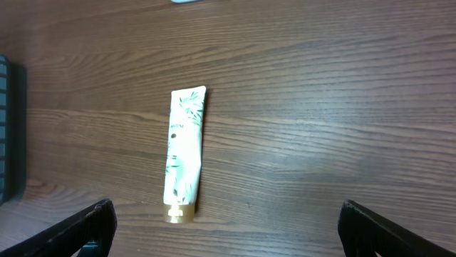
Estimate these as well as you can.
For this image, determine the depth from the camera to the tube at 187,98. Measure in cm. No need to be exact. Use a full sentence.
The depth of the tube at 187,98 is 38 centimetres.
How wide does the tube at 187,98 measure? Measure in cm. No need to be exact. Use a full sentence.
Edge to edge, the tube at 187,98 spans 5 centimetres.
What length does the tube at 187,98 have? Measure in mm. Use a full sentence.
Judging from the image, the tube at 187,98 is about 211 millimetres long.
